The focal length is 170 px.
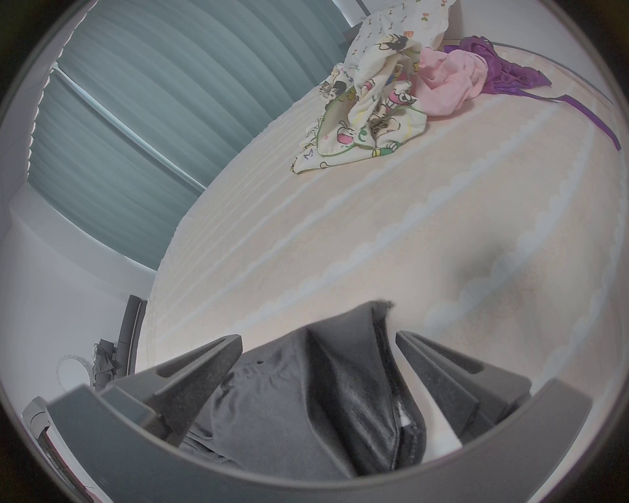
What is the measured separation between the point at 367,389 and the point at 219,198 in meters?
0.712

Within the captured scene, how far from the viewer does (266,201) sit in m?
0.306

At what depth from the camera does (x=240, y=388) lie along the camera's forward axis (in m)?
0.132

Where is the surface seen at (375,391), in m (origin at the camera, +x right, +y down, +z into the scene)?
(0.038, 0.085, 0.082)

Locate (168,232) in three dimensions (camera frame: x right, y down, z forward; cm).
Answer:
(-163.2, -22.6, 154.4)

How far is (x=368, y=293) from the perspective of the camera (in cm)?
12.7

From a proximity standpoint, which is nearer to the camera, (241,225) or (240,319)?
(240,319)

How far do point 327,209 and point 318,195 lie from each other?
3.5 cm

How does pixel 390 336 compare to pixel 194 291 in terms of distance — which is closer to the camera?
pixel 390 336

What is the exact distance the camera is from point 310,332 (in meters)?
0.126

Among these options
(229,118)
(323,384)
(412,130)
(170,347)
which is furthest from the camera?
(229,118)

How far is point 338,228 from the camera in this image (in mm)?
174

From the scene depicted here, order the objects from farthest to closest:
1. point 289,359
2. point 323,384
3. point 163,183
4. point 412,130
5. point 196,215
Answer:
point 163,183 → point 196,215 → point 412,130 → point 289,359 → point 323,384

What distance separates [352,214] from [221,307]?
9.08 inches

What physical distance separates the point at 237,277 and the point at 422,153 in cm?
29.5

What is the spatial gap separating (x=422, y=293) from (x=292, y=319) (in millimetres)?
115

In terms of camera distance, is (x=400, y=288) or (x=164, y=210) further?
(x=164, y=210)

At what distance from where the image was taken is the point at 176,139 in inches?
37.80

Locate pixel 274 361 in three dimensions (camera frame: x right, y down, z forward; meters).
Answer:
(-0.033, 0.092, 0.126)

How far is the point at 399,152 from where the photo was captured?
174mm

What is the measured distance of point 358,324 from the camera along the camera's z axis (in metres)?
0.106

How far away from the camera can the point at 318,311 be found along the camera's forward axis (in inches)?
5.67

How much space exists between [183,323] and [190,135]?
1448 mm
